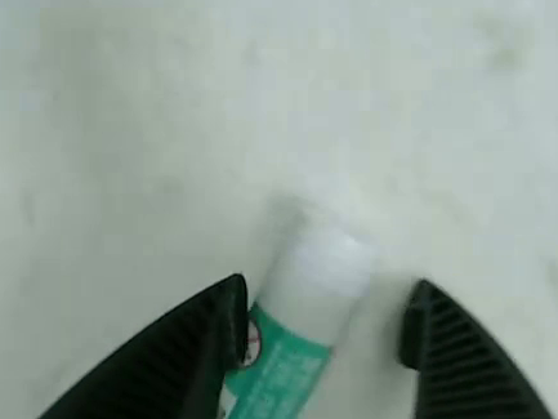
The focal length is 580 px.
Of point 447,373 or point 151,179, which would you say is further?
point 151,179

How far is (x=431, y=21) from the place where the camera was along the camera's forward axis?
0.139 metres

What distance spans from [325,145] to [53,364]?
103 millimetres

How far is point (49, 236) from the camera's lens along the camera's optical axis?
172 mm

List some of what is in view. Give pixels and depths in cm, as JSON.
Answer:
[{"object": "green-and-white plastic tube", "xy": [286, 384], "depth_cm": 13.2}]

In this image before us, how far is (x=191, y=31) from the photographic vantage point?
15.9 centimetres

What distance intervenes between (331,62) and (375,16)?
15mm

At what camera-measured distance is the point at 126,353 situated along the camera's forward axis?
0.107m

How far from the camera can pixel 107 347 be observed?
16.6 cm

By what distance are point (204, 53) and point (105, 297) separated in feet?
0.243

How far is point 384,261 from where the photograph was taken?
0.466 ft

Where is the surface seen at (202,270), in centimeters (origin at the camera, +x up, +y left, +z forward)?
(-1.6, 2.1, 15.7)

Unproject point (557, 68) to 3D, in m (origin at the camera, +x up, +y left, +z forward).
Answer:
(0.032, -0.063, 0.131)

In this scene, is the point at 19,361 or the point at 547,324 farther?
the point at 19,361

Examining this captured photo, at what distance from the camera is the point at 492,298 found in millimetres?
135

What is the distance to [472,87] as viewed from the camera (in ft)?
0.448

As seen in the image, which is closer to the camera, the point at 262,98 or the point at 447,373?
the point at 447,373

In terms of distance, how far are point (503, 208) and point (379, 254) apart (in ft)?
0.100
